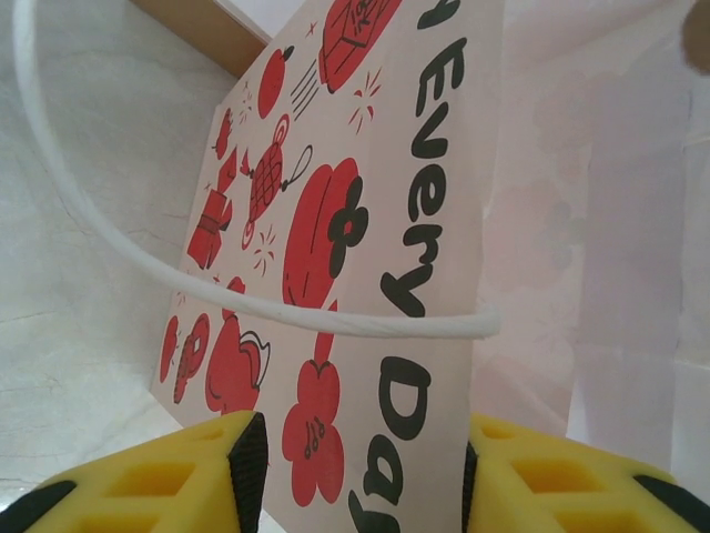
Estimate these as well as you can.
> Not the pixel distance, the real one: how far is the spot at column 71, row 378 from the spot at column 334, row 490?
Roughly 23.3 cm.
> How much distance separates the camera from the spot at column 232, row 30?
Roughly 28.1 cm.
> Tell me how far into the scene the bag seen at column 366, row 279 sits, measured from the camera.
Roughly 10.3 cm.
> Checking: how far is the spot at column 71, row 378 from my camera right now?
Roughly 26.0 cm.
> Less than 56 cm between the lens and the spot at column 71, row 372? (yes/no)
Yes.
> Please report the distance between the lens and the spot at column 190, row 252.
Roughly 27.2 cm.
